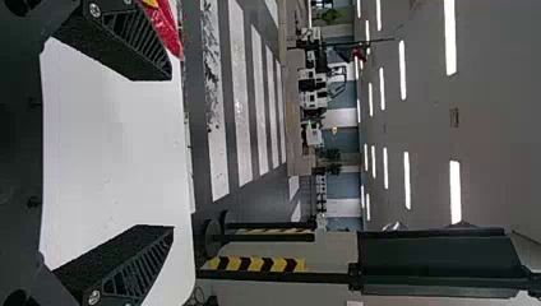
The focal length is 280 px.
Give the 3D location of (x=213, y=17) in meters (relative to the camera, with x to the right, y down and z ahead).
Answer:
(-0.595, -1.312, 2.684)

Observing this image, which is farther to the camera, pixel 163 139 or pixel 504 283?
pixel 504 283

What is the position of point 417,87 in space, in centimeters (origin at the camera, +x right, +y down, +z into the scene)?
(266.5, -120.4, 513.9)

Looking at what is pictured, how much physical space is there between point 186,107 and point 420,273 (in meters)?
1.831

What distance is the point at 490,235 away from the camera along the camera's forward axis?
1.356m

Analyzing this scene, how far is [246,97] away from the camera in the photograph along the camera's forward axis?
3644 mm

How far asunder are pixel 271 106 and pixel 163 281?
477.0cm

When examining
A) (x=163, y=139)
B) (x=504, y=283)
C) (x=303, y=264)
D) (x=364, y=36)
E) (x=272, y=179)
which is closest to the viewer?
(x=163, y=139)

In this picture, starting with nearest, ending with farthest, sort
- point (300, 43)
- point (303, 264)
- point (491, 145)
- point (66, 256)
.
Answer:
1. point (66, 256)
2. point (303, 264)
3. point (491, 145)
4. point (300, 43)

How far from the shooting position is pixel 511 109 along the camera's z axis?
100.39 inches

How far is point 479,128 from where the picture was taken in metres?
3.082

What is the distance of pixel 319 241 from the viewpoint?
8.664ft

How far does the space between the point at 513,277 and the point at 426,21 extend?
14.695 ft

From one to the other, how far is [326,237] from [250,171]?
1.366 metres

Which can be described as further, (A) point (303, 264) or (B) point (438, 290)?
(A) point (303, 264)

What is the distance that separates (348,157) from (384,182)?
5137 millimetres

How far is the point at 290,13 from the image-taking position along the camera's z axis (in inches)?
291.48

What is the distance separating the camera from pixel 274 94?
556.6 cm

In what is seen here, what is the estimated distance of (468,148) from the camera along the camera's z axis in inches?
131.33

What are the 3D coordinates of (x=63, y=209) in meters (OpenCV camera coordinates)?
(-0.243, 0.067, 0.315)

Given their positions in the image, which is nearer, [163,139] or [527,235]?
[163,139]

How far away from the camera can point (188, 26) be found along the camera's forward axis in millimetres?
2180

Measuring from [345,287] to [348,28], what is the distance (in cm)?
1353.6
